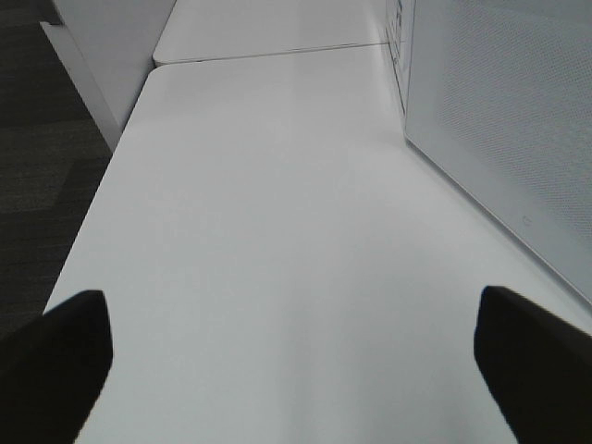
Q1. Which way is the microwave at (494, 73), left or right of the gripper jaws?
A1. Right

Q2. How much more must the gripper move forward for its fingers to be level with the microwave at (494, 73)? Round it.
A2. 0.27 metres

